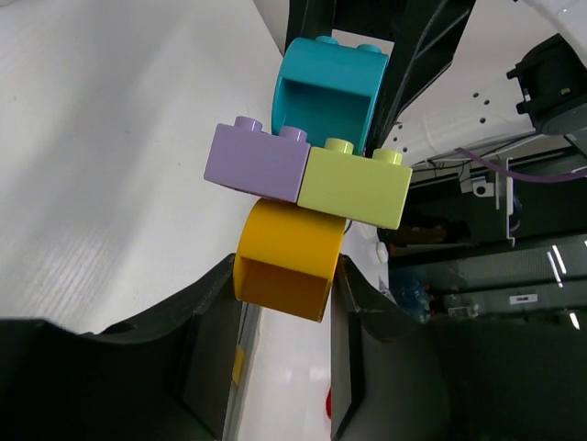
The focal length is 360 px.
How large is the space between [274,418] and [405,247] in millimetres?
4141

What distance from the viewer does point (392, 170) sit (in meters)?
0.109

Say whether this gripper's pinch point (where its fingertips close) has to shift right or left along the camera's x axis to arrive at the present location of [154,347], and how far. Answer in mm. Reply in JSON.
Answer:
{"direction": "left", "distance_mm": 17}

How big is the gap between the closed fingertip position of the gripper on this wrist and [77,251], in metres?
0.178

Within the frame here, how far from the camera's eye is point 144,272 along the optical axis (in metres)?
0.299

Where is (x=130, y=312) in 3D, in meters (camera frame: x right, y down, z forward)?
(-0.127, 0.069, 0.280)

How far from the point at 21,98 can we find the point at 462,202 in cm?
427.9

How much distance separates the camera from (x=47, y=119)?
250mm

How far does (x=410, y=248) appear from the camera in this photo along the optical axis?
430.8 centimetres

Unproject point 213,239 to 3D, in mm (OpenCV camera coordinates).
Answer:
(-87, 17, 390)

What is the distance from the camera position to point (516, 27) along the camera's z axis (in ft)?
2.084

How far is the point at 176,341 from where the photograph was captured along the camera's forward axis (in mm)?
70

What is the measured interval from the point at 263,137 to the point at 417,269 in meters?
4.455

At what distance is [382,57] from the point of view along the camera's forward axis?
0.114m

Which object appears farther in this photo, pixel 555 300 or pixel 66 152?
pixel 555 300

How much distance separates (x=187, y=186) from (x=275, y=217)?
272 mm

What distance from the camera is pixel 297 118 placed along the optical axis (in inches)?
4.93

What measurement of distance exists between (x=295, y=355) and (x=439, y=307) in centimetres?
437.2

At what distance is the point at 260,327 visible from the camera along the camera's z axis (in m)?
0.425

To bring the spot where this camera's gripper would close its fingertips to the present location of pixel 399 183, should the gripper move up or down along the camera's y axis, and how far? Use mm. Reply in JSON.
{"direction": "up", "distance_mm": 29}

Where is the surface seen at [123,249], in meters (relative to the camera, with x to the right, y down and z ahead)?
(-0.135, 0.020, 0.285)

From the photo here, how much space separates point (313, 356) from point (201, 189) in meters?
0.308

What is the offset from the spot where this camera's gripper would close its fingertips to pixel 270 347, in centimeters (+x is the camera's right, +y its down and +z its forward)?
(-2.2, 13.2, 28.4)

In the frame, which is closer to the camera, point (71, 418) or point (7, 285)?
point (71, 418)

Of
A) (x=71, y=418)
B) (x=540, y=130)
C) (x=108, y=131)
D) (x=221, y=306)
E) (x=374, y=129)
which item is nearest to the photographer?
(x=71, y=418)

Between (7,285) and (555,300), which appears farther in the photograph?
(555,300)

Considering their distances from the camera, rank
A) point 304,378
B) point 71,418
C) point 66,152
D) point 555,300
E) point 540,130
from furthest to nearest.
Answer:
point 555,300 > point 304,378 > point 540,130 > point 66,152 > point 71,418
